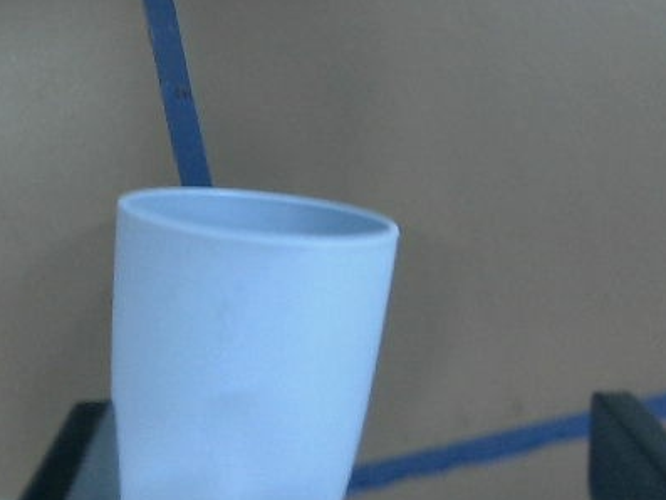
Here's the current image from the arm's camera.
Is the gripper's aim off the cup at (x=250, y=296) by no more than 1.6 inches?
Yep.

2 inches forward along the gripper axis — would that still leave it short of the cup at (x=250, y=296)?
Nope.

